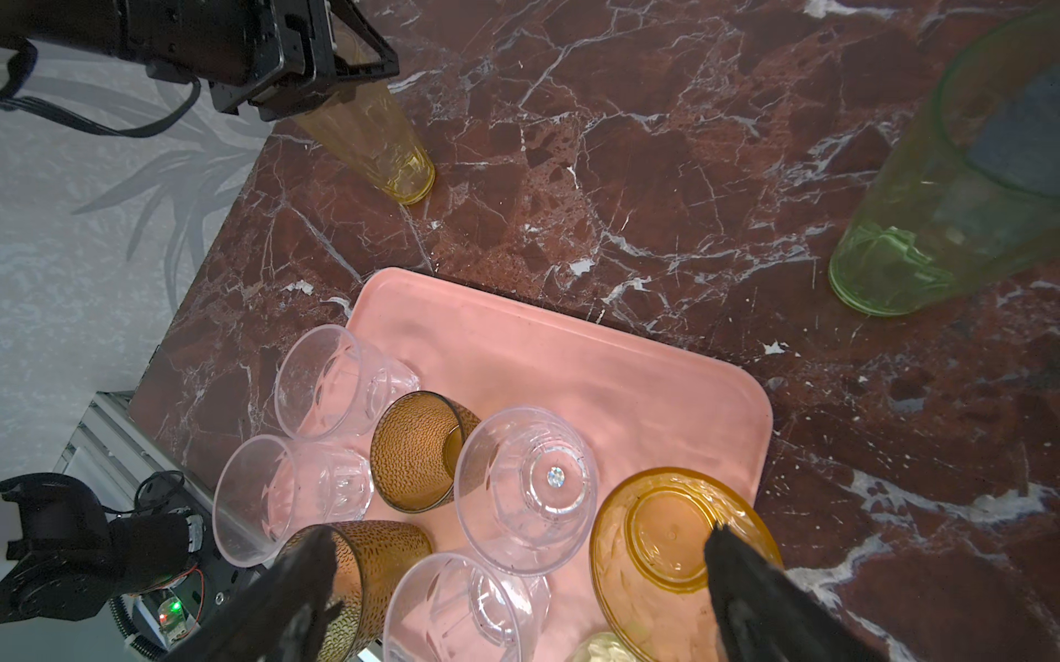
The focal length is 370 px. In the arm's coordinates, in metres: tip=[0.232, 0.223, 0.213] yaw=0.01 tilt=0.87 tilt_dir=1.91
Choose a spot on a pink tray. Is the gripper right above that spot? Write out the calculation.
Pink tray: at (660, 405)
Going straight down, the gripper lands at: (612, 499)
Error right in the image ≈ 0.042 m
Error up in the image ≈ 0.061 m
Image right, in the arm's axes = (cos(yaw), sin(yaw)) = (cos(0.01), sin(0.01)) = (1.000, 0.010)
Image up, in the arm's axes = (-sin(yaw), cos(yaw)) = (-0.010, 1.000)
Move = error right · image right + error up · image up = 0.042 · (1.000, 0.010) + 0.061 · (-0.010, 1.000) = (0.041, 0.061) m
Goal = tip + move = (0.232, 0.223) + (0.041, 0.061) = (0.273, 0.284) m
Distance to move = √(0.041² + 0.061²) = 0.073 m
Lined up (within 0.02 m)? 0.073 ≥ 0.02, so no
